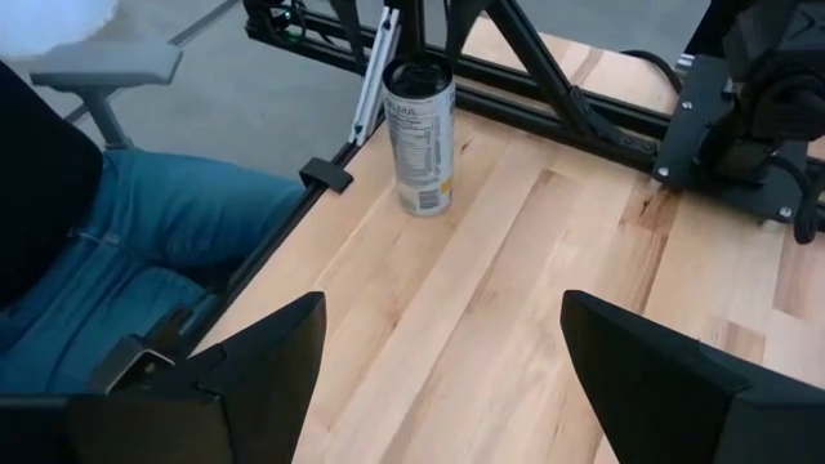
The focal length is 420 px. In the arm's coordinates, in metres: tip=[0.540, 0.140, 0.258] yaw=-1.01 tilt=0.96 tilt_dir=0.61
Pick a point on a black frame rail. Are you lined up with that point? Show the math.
Black frame rail: pixel (348, 147)
Where the gripper would land if lowered straight down: (447, 448)
Offset right in the image ≈ -0.102 m
Offset up in the image ≈ 0.319 m
Image right, in the arm's axes = (cos(yaw), sin(yaw)) = (cos(-1.01), sin(-1.01)) = (0.532, -0.847)
Image up, in the arm's axes = (-sin(yaw), cos(yaw)) = (0.847, 0.532)
Move = offset right × image right + offset up × image up = -0.102 × (0.532, -0.847) + 0.319 × (0.847, 0.532) = (0.216, 0.256) m
New position = tip + move = (0.540, 0.140) + (0.216, 0.256) = (0.756, 0.396) m
Distance to move = √(0.216² + 0.256²) = 0.335 m
Lined up (within 0.02 m)? 0.335 ≥ 0.02, so no
